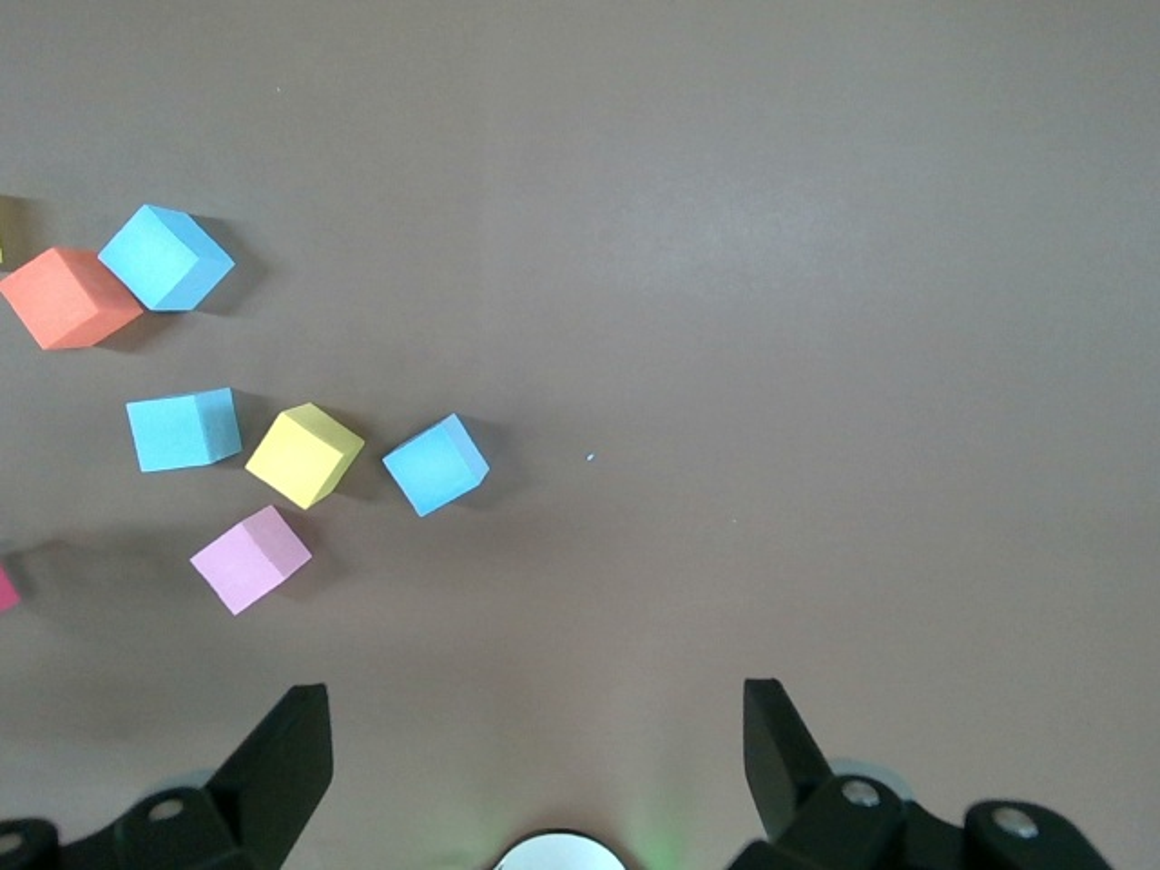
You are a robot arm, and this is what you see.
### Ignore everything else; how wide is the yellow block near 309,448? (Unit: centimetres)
6.9

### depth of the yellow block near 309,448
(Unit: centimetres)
58.5

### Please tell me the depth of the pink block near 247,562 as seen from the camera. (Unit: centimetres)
59.7

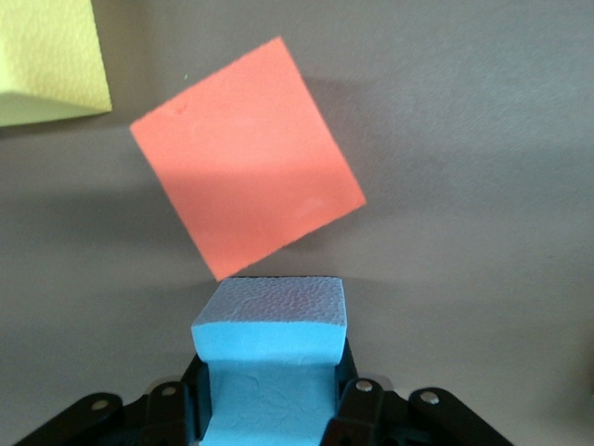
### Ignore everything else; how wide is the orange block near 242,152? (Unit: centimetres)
5.7

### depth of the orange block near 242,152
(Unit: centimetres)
11.9

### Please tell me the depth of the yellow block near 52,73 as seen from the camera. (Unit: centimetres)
13.9

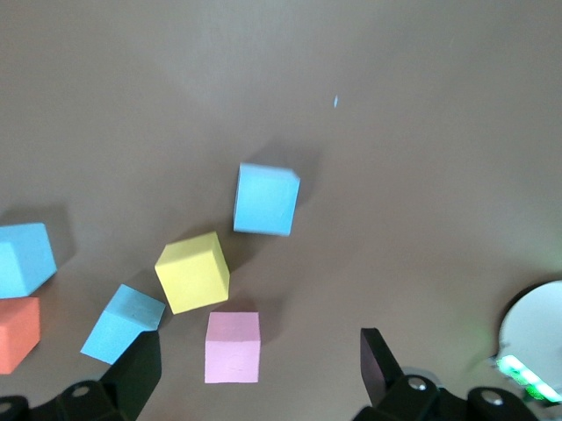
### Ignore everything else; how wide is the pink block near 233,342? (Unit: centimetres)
6.2

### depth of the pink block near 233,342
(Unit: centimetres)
38.3

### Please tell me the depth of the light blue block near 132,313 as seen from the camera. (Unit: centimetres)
37.6

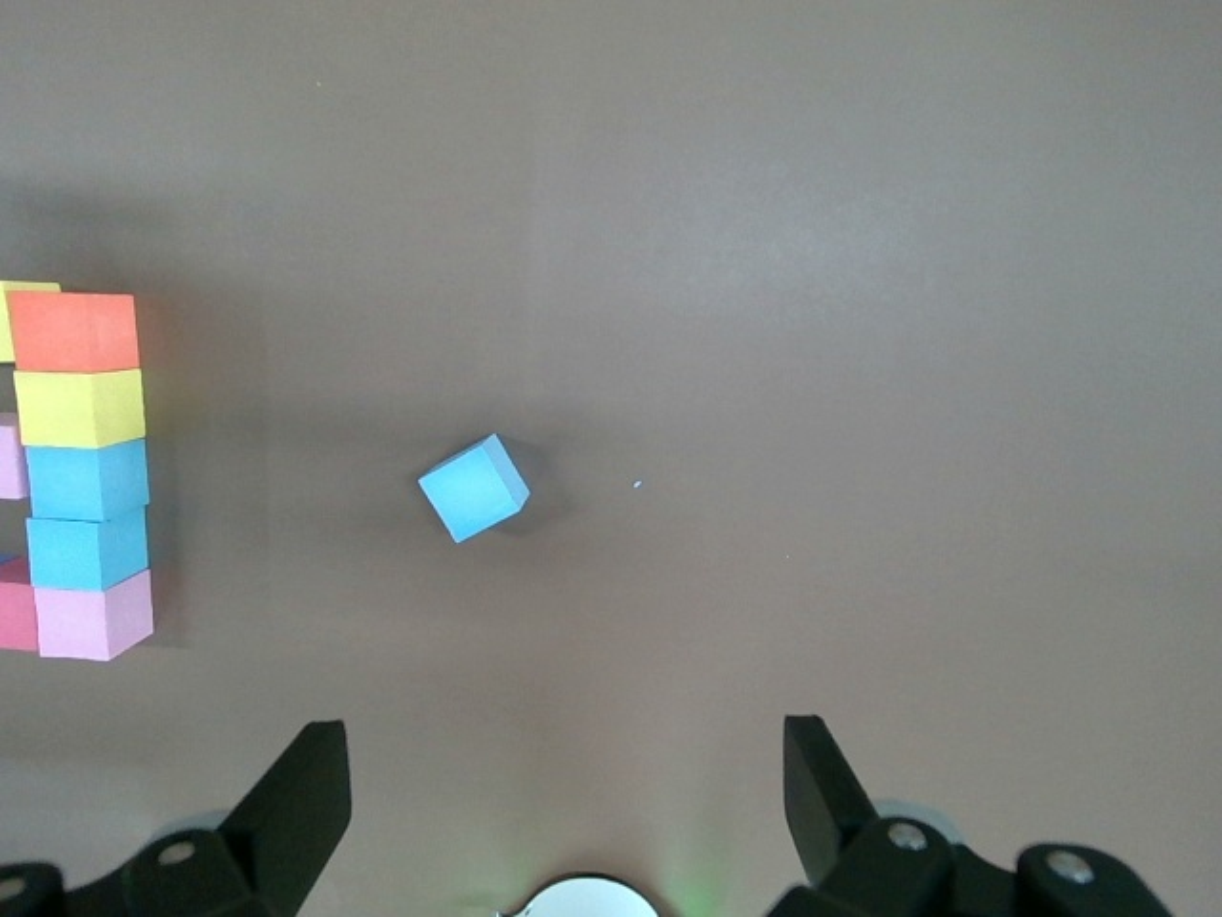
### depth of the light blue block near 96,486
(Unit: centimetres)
59.4

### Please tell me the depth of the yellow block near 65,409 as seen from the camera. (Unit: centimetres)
58.0

